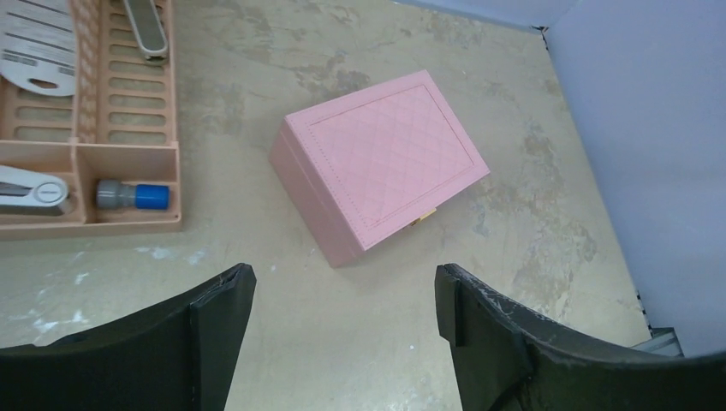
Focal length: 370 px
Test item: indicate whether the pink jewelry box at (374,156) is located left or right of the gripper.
right

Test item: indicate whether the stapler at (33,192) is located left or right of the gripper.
left

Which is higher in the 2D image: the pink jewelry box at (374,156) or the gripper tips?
the pink jewelry box at (374,156)

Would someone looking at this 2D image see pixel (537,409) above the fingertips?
no

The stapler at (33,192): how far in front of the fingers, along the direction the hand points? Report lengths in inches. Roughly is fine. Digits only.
6

